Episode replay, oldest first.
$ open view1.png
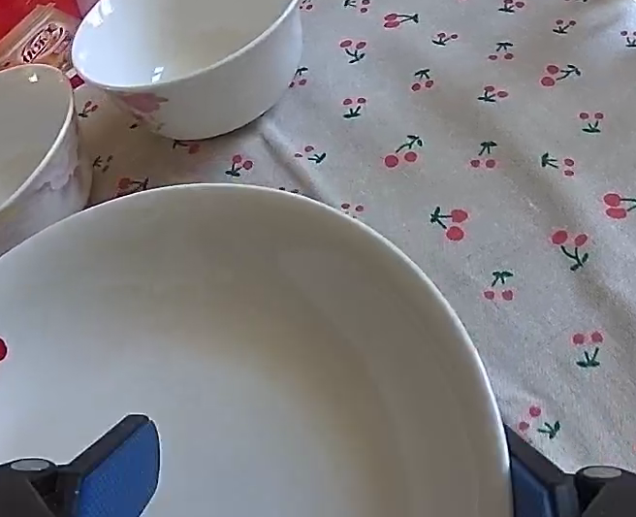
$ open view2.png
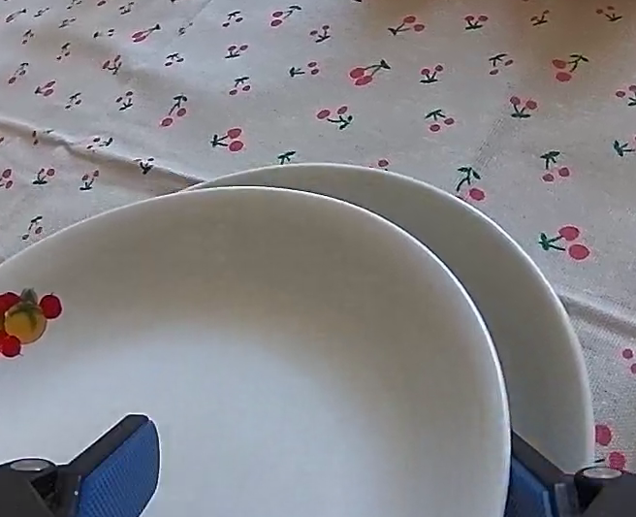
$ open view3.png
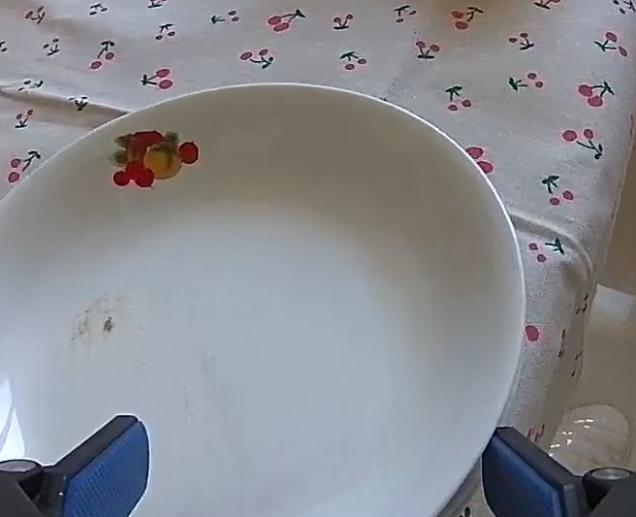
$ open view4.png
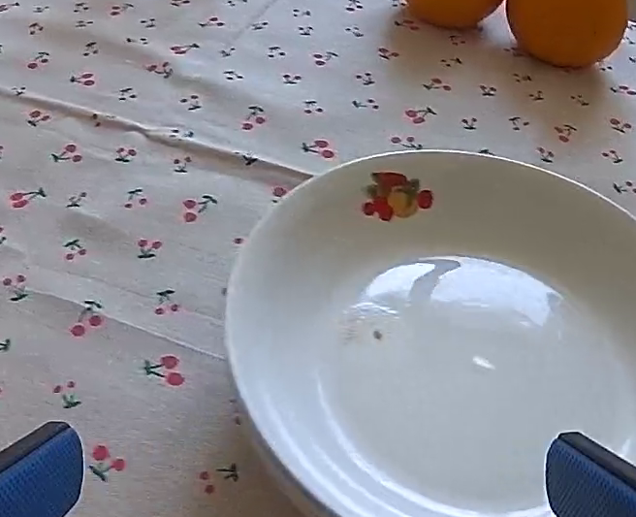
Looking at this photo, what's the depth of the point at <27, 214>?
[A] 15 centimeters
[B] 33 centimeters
[B] 33 centimeters
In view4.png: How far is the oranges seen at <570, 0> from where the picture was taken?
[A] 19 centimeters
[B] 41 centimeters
[B] 41 centimeters
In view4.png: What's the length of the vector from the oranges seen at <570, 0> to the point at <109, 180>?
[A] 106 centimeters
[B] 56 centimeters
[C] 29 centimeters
[C] 29 centimeters
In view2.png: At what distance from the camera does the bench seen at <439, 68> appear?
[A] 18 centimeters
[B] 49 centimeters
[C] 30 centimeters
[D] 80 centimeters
[C] 30 centimeters
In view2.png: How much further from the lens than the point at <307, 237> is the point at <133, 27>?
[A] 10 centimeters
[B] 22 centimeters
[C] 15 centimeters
[B] 22 centimeters
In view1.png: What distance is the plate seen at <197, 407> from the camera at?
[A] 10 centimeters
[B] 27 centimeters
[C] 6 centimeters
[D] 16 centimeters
[D] 16 centimeters
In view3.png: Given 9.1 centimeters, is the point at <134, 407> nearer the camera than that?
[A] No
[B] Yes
[A] No
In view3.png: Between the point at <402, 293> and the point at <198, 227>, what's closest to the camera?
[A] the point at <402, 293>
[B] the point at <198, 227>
[A] the point at <402, 293>
